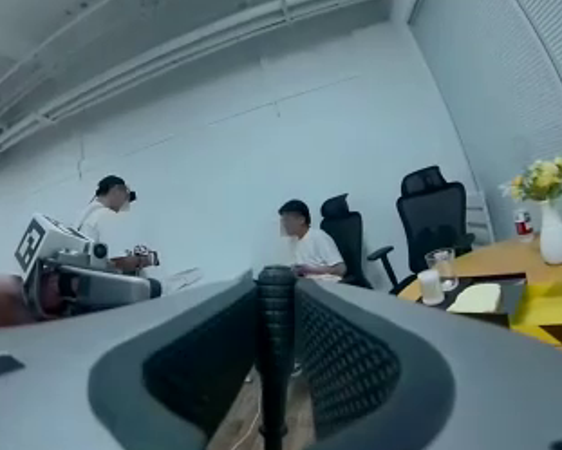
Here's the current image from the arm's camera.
How far are the spot at pixel (219, 112) and the spot at pixel (414, 38) from each other? Use m.
Answer:
roughly 1.95 metres
How far into the scene is the spot at pixel (461, 250), counting from the camera? Use m.
Answer:
roughly 1.31 metres
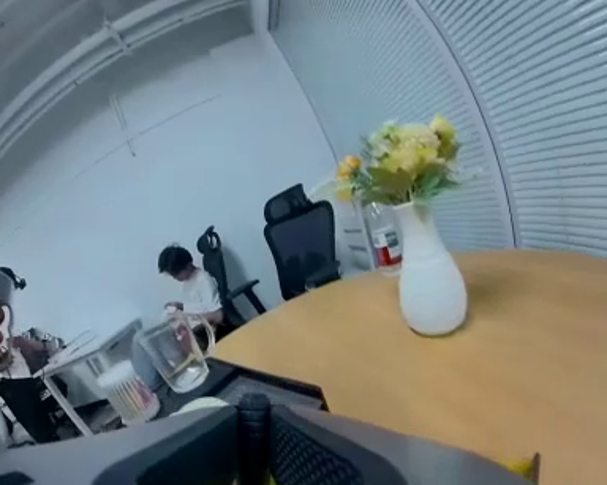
How far are the spot at pixel (377, 92) and the spot at pixel (337, 139) from each other? Use m.
Answer:
roughly 0.57 metres
How far into the scene is the spot at pixel (242, 299), counting from the camera? Use m.
Answer:
roughly 1.74 metres
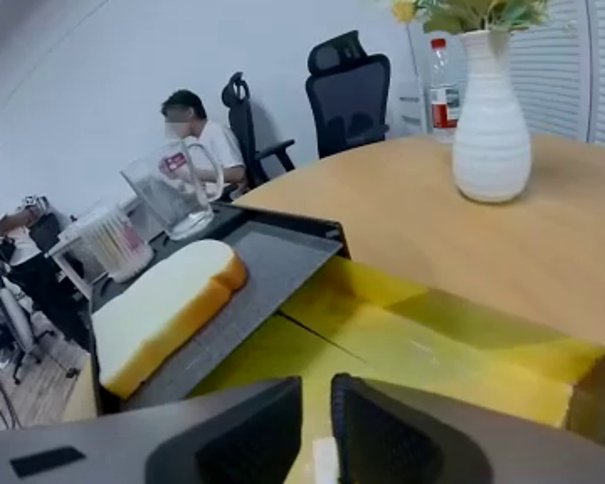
How far are the spot at pixel (264, 54) and the spot at pixel (162, 207) from each other? Use m.
Answer:
roughly 1.65 metres
How far into the scene is the spot at pixel (510, 306), counting from the camera? Use m.
Answer:
roughly 0.16 metres
